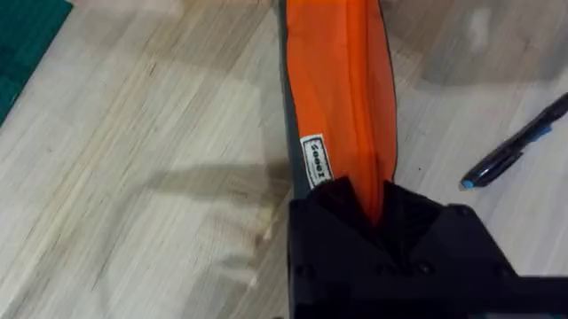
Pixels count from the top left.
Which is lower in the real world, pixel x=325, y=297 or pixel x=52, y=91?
pixel x=52, y=91
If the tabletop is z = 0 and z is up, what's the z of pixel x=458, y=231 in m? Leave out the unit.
0.164
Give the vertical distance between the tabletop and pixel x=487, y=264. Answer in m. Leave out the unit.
0.177
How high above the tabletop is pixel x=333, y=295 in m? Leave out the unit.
0.180
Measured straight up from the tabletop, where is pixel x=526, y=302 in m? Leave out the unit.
0.186
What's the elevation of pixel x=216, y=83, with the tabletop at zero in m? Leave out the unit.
0.000
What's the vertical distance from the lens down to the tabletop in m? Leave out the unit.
0.260
